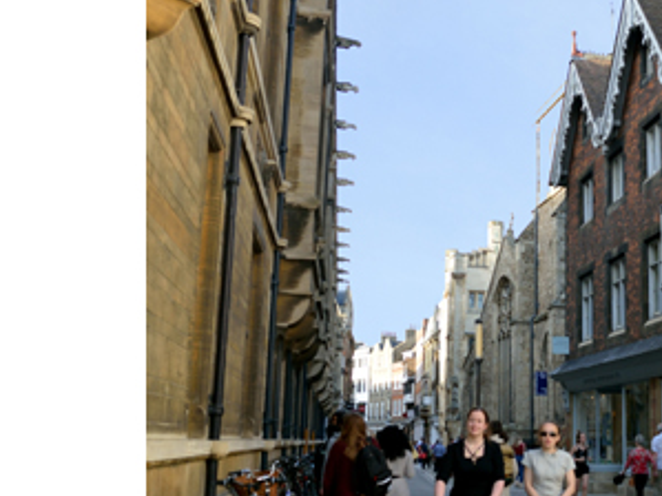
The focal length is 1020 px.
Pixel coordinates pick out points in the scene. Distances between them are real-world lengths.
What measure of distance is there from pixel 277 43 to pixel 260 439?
4.86m

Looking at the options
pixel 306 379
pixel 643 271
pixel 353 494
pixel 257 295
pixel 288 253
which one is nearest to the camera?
pixel 353 494

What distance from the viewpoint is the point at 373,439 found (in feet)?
35.2

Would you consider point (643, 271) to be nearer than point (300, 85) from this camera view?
No

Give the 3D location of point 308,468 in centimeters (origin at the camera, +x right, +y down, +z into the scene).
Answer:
(-36, 362, 1711)

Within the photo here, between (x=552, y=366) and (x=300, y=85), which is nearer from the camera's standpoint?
(x=300, y=85)

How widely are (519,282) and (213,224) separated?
35140 millimetres

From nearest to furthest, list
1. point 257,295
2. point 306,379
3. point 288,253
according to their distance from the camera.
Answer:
point 257,295, point 288,253, point 306,379

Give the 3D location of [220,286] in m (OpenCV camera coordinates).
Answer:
(-0.88, 0.32, 8.68)

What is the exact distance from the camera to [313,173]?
16986mm

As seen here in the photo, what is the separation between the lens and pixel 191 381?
8.24 metres

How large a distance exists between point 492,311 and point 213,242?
43.4 meters

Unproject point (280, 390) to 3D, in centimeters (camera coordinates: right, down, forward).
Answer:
(-82, 237, 1739)

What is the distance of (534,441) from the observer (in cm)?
3450

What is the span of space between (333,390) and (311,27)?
1218 inches

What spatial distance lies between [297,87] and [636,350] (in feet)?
34.4

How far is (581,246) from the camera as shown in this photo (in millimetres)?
28175

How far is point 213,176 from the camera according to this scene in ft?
28.3

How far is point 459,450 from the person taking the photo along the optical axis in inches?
286

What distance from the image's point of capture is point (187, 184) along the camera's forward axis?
23.0 ft

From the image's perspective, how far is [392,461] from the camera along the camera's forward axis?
444 inches

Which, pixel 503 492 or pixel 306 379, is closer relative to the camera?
pixel 503 492

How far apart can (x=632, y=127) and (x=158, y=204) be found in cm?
2036
